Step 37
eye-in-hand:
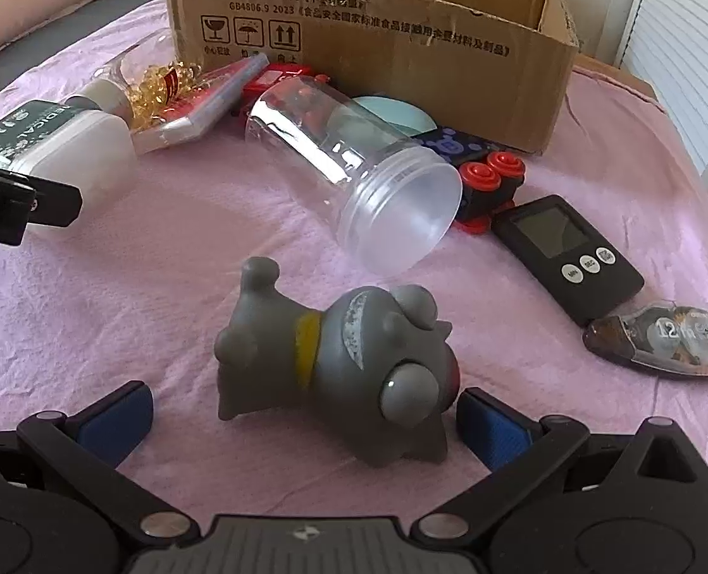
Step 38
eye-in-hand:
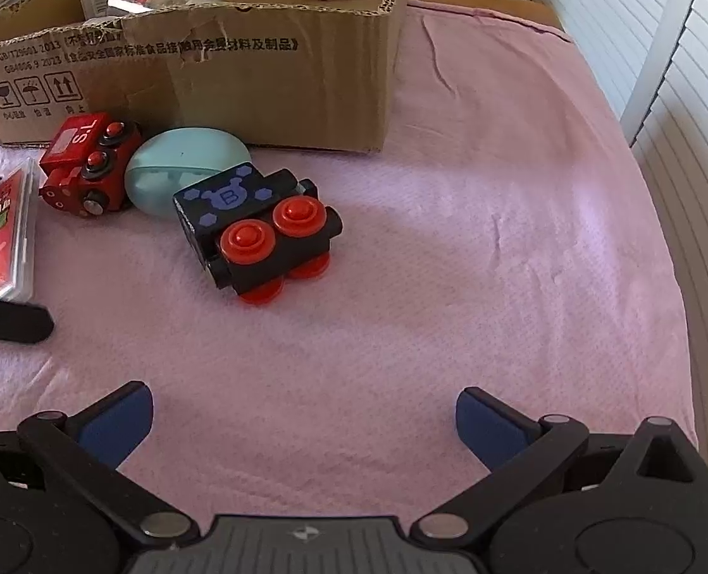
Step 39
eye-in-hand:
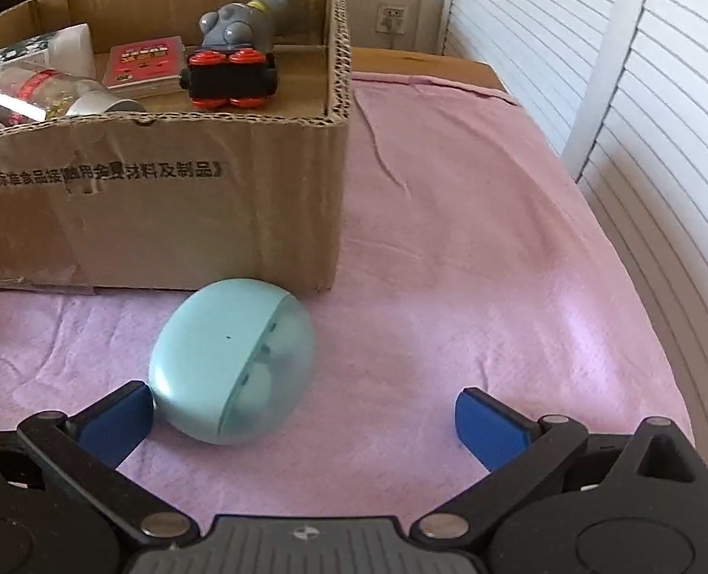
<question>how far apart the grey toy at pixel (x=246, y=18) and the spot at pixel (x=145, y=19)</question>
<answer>4.3 in</answer>
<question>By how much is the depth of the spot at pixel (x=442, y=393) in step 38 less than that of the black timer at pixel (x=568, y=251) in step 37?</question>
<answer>1.8 in</answer>
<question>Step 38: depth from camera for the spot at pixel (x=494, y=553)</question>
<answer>2.0 in</answer>
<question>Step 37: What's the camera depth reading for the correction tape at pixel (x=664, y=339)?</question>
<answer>6.8 in</answer>
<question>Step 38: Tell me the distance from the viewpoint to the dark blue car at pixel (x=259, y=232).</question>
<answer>6.3 in</answer>
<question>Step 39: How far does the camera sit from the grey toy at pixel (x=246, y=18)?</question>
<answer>10.0 in</answer>
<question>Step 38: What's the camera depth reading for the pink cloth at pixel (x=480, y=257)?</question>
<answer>7.6 in</answer>
